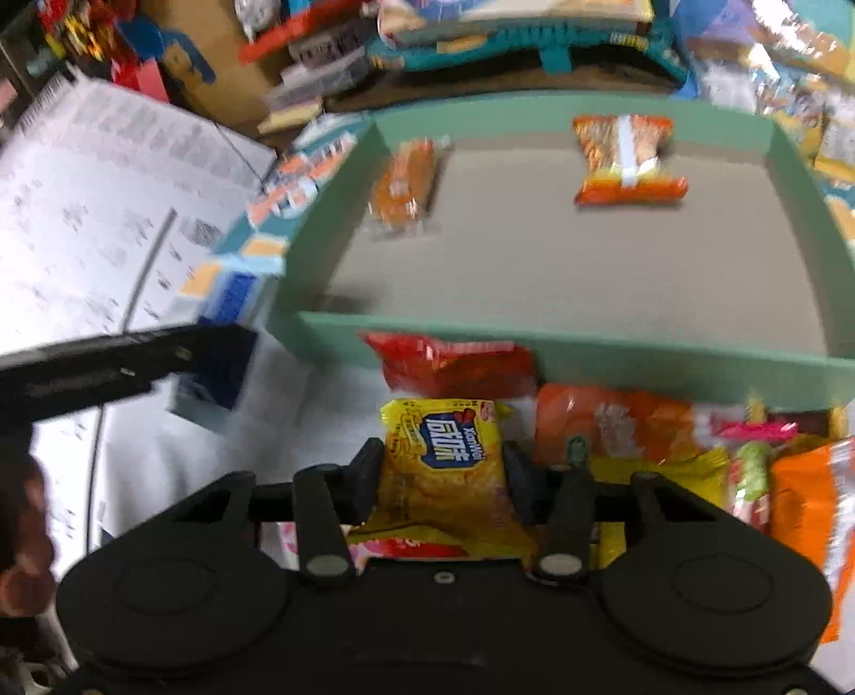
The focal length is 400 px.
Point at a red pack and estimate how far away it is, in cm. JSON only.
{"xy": [422, 365], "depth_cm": 19.1}
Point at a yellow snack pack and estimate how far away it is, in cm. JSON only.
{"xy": [441, 486], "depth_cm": 12.4}
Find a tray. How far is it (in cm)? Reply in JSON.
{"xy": [722, 298], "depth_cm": 20.1}
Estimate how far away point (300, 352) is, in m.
0.264
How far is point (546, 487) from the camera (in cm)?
9.2
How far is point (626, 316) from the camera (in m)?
0.216
